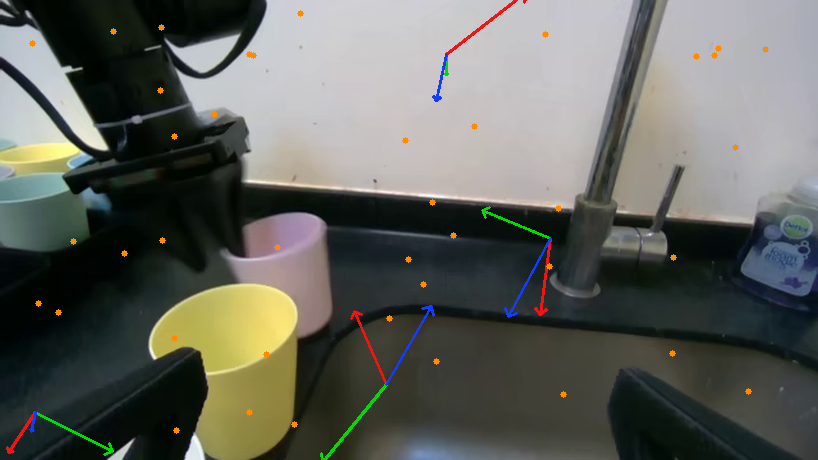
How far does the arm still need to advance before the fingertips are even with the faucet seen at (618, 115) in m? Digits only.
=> 0.288
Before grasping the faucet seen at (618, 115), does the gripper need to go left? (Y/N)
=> N
